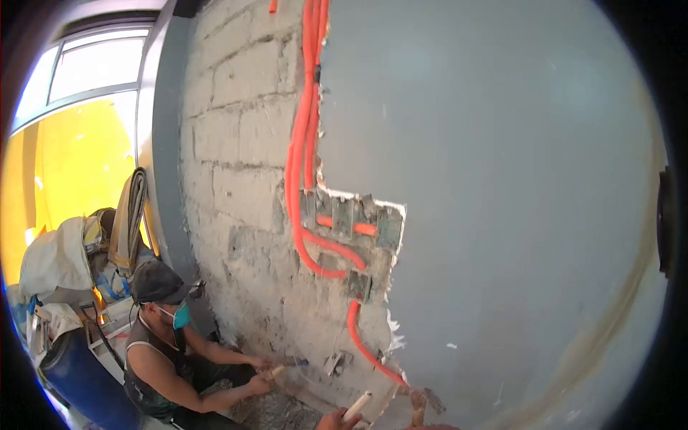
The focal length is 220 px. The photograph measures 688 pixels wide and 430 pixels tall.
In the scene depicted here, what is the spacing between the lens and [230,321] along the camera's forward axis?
4.003 ft

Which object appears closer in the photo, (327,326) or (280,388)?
(327,326)

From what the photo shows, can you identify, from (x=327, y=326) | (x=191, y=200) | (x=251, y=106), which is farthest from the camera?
(x=191, y=200)

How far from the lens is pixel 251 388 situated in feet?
2.200

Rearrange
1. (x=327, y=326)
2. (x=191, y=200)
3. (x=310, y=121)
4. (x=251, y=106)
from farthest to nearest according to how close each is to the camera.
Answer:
(x=191, y=200), (x=327, y=326), (x=251, y=106), (x=310, y=121)

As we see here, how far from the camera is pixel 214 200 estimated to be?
813 millimetres

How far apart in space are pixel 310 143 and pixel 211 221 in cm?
65.0

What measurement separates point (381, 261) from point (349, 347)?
0.359 metres

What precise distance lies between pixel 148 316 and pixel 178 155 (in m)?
0.839

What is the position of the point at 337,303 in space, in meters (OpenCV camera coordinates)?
(0.004, 0.237, 0.613)

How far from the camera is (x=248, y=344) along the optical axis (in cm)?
116.4

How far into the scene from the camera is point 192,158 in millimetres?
860

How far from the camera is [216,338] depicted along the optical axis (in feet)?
4.344

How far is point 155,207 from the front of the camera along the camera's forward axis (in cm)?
93.4

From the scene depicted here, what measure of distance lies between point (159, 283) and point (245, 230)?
0.385 m

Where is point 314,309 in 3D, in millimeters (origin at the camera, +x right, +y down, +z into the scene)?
(-73, 286, 685)

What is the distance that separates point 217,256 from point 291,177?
0.716m

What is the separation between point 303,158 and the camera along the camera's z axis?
500mm

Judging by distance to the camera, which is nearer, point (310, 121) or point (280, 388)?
point (310, 121)

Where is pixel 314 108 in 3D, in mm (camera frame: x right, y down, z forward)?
(-51, -262, 459)

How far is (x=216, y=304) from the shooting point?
4.024 ft

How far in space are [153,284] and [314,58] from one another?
2.560 ft

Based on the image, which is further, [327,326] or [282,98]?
[327,326]
